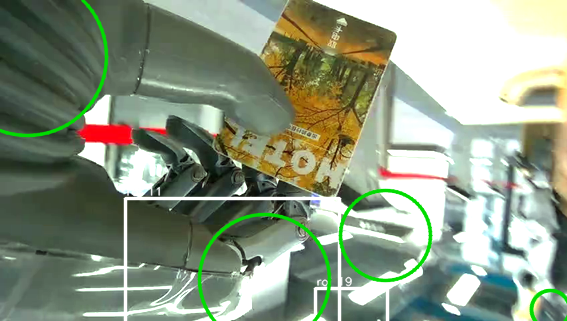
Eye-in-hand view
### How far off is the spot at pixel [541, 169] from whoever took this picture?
That's 4.8 ft.

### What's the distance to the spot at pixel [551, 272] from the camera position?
I'd say 4.8 ft.

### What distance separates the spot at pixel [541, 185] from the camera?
That's 4.8 ft.

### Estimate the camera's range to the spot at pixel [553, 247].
That's 4.7 ft.

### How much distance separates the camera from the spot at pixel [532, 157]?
Approximately 5.0 ft.

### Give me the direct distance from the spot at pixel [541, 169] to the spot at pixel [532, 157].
Roughly 0.3 ft.

